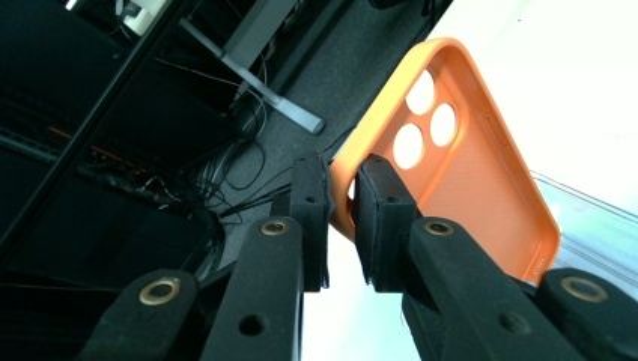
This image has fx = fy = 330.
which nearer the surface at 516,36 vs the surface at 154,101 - The surface at 516,36
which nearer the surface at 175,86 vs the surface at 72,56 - The surface at 72,56
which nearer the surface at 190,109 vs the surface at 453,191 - The surface at 453,191
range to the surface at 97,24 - 1.16 meters
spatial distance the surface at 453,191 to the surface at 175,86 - 1.52 meters
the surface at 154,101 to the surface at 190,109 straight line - 0.15 meters
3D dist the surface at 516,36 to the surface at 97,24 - 1.38 meters
